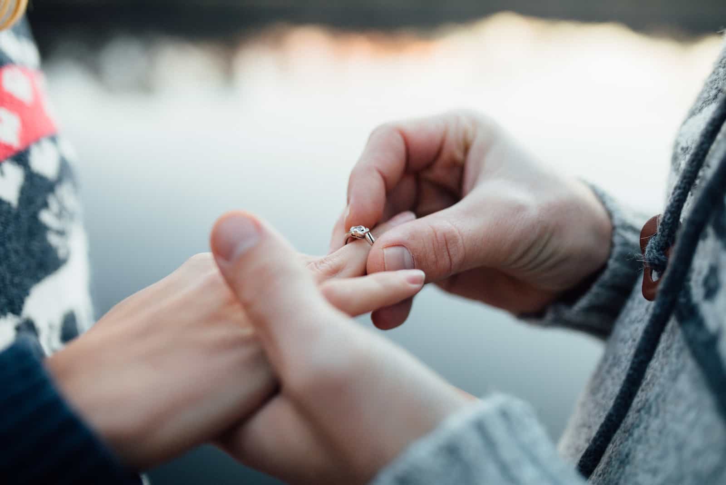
[request] From where the camera stands, is pixel (107, 386) or the leather toggle button closer?
[reply] pixel (107, 386)
[request] how far away is pixel (406, 279) from the leather toggle button near (647, 269)
Use m. Leave out the unit.
[reply] 0.106
[request] Less than 0.9m between the lens and pixel (427, 182)? Yes or no?
[reply] yes
[request] Can you tell me whether pixel (406, 279) or pixel (502, 287) is closer to the camera?
[reply] pixel (406, 279)
[request] Roughly how far is pixel (427, 182) from pixel (502, 287) in the actual scene in m? Leave out the unit.
[reply] 0.083
